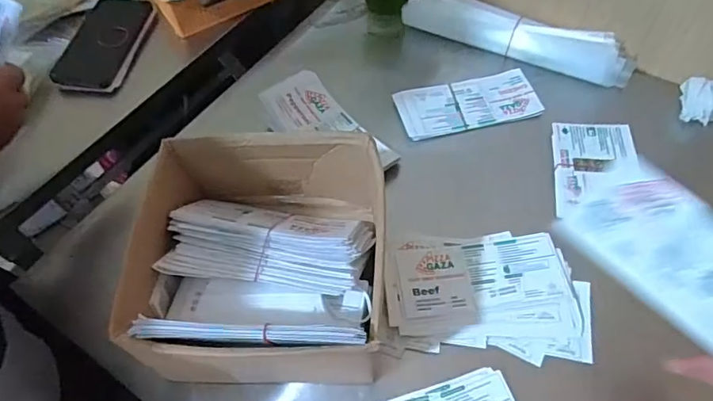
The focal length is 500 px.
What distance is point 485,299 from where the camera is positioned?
44.4 centimetres

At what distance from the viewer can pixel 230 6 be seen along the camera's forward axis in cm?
67.6

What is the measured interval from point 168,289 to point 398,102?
0.317m

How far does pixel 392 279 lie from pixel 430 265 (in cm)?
3.8

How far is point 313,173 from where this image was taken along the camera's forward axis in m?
0.452

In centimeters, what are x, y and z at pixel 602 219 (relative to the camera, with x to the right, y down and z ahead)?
(18.7, 1.5, 37.9)

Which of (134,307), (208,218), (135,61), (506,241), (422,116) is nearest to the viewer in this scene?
(134,307)

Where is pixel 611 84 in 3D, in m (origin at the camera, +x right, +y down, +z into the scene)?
(0.290, -0.132, 0.567)

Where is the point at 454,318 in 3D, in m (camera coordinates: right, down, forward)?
(0.086, 0.104, 0.437)

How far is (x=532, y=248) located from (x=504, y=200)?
2.46 inches

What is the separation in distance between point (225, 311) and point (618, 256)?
0.301 m

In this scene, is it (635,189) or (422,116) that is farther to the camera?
(422,116)

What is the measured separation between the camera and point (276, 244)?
1.321 feet

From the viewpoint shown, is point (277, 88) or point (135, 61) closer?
point (277, 88)

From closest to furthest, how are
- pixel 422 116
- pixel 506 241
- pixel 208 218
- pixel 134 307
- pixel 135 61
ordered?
pixel 134 307, pixel 208 218, pixel 506 241, pixel 422 116, pixel 135 61

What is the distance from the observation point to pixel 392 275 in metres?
0.459

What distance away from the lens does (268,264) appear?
0.396 metres

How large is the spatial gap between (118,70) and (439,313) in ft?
1.680

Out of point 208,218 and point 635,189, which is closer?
point 635,189

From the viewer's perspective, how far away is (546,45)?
0.581 m

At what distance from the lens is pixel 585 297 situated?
0.439 meters

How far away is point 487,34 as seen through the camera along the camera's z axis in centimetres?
60.7

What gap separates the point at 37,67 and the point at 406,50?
46.7 centimetres
